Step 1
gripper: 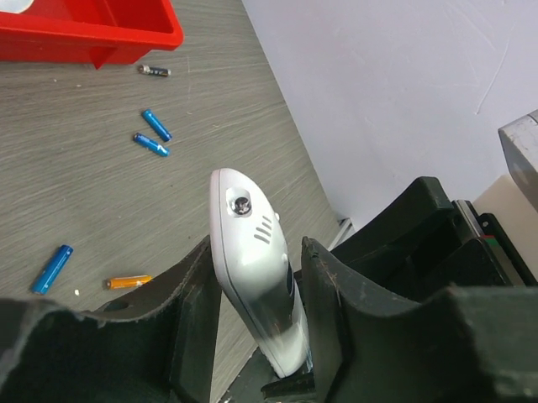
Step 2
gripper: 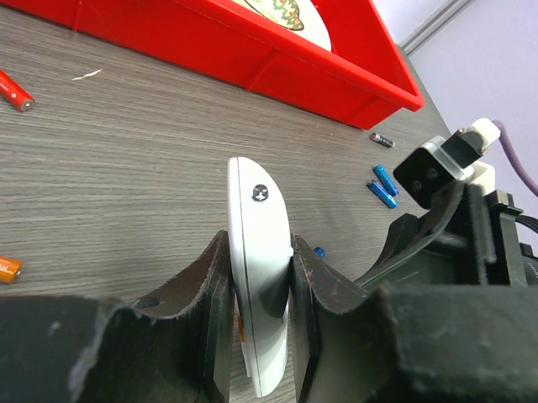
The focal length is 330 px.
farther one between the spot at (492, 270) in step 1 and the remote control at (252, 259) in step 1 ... The spot at (492, 270) in step 1.
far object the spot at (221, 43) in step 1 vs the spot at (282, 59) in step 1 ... The spot at (282, 59) in step 1.
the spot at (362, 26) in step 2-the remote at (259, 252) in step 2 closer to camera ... The remote at (259, 252) in step 2.
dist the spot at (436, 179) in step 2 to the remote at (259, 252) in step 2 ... 18.6 cm.
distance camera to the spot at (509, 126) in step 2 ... 62.2 cm.
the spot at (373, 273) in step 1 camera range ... 18.6 cm.
